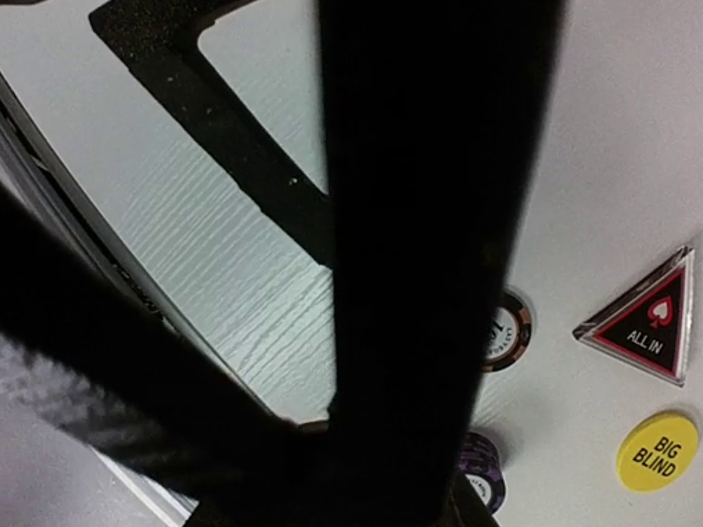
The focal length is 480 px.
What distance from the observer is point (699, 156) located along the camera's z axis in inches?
7.05

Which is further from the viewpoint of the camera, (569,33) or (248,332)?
(248,332)

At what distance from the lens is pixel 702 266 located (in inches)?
7.47

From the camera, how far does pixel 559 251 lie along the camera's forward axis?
0.654ft

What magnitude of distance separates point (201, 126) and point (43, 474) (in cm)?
31.6

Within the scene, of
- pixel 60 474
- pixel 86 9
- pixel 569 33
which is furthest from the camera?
pixel 60 474

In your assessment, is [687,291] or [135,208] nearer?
[687,291]

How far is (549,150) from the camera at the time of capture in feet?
0.63

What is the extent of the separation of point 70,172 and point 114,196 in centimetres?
3.4

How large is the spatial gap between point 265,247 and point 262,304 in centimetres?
2.8

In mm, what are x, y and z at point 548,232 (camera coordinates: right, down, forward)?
(87, -13, 199)

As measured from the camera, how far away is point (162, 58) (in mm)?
85

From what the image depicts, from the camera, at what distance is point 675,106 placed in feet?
0.58

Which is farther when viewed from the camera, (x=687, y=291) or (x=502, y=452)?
(x=502, y=452)

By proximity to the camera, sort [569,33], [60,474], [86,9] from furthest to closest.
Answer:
[60,474] → [86,9] → [569,33]

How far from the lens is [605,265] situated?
197mm

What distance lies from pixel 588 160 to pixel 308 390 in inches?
6.75

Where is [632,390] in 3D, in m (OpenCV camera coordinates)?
(0.143, 0.065, 0.208)

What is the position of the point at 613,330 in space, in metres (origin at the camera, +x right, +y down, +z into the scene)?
(0.121, 0.032, 0.197)

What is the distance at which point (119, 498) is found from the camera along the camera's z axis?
0.853 ft

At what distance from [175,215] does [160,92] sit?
14.3cm

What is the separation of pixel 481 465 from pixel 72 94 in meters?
0.28

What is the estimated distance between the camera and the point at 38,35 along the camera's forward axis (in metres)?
0.21
